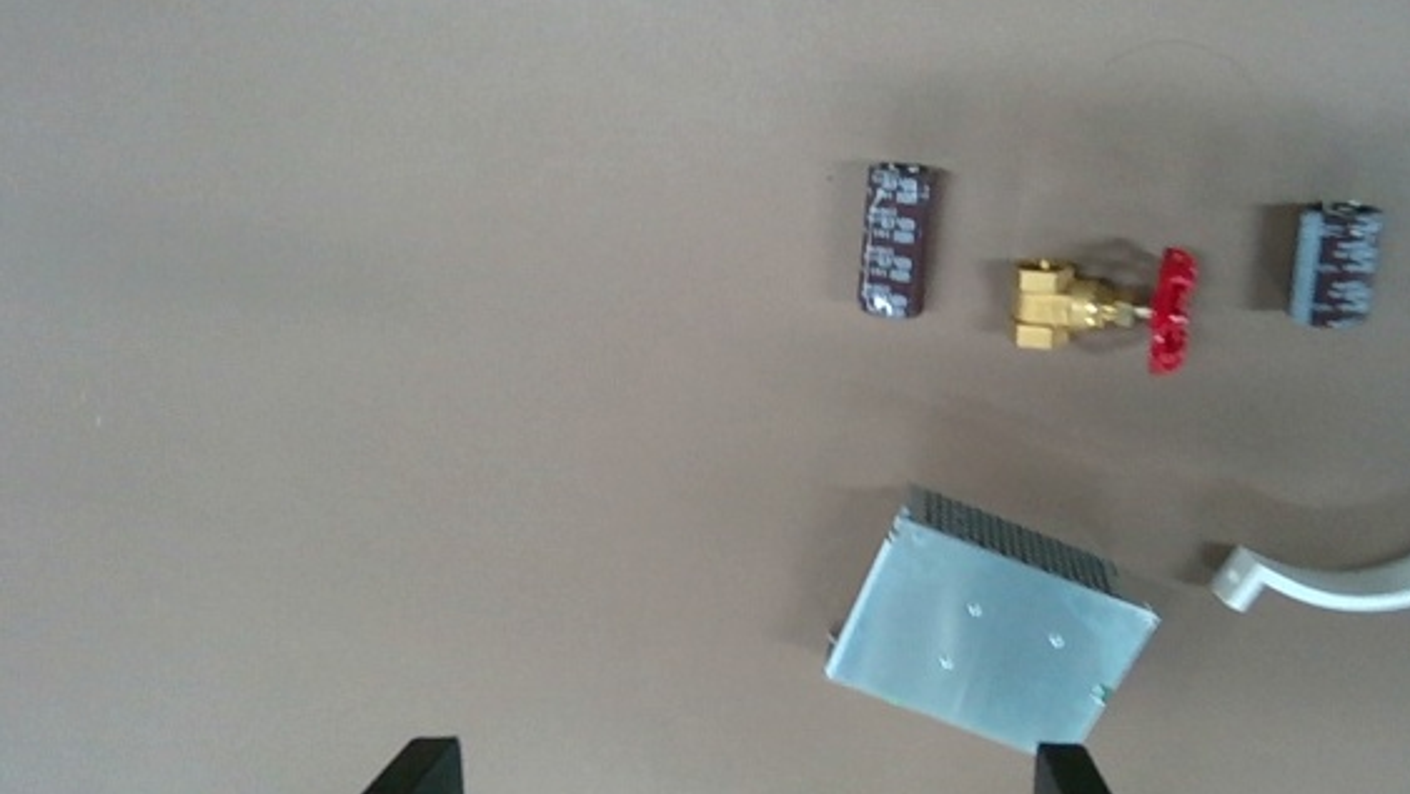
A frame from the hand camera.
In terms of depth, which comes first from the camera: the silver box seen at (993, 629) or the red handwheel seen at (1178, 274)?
The red handwheel is closest.
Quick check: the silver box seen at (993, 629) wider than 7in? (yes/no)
no
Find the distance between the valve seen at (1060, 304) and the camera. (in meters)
Depth: 0.405m.
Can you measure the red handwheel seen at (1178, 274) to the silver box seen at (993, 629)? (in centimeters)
Just about 18.3cm.
